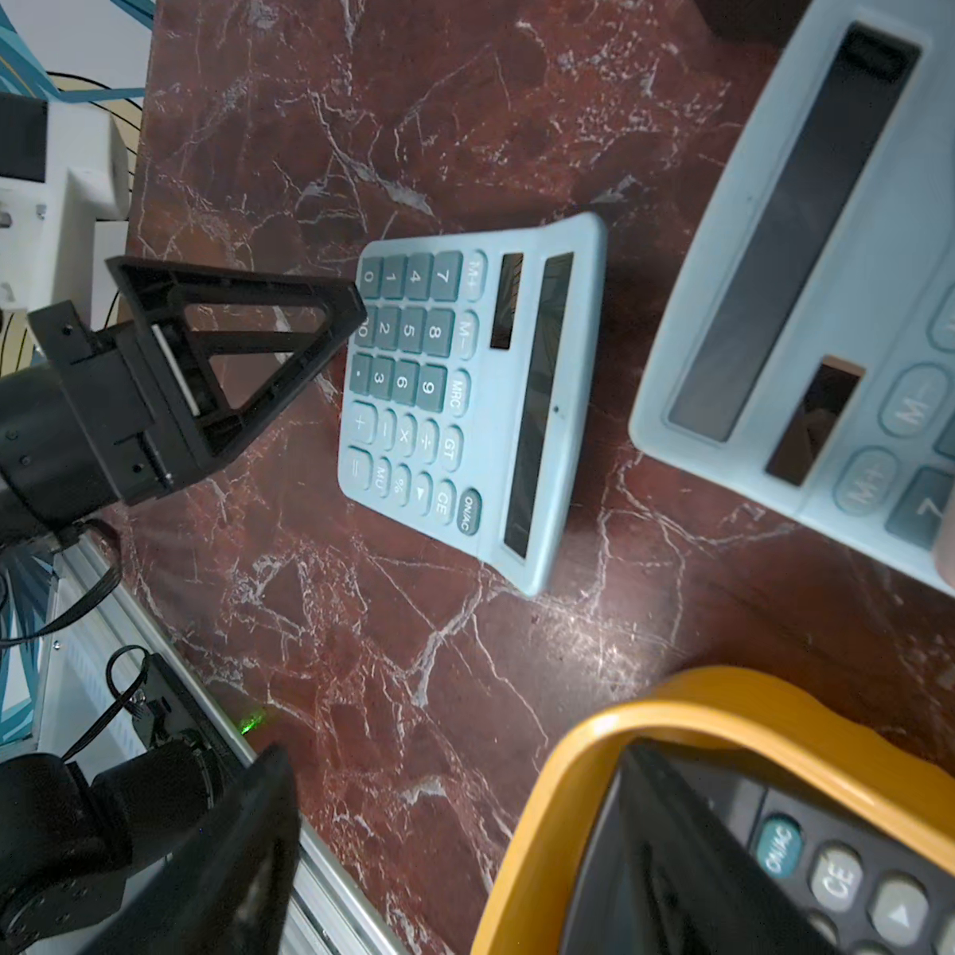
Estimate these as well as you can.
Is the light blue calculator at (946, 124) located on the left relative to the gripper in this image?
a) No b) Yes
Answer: a
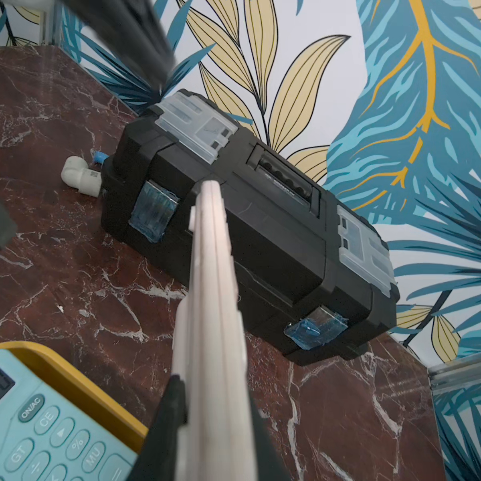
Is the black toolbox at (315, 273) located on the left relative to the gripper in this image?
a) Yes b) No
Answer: b
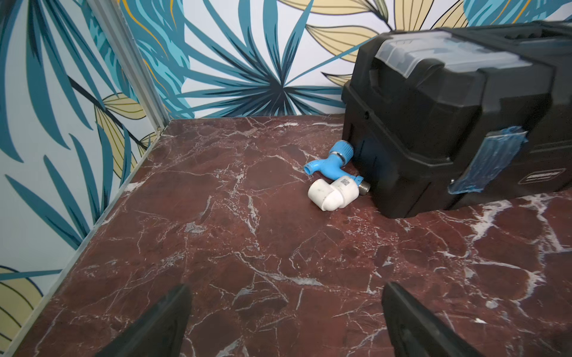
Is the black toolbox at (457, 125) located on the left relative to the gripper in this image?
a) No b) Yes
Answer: a
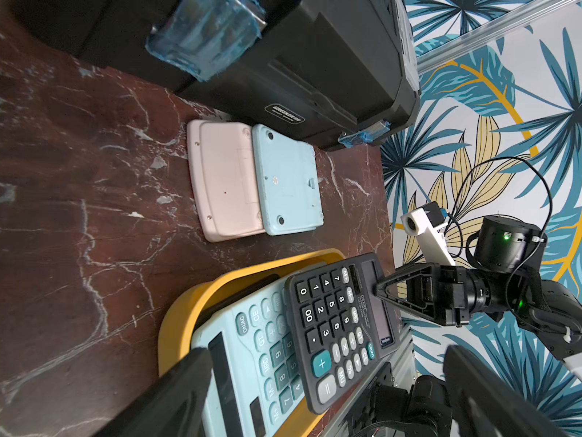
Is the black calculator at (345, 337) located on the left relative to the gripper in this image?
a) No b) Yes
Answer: a
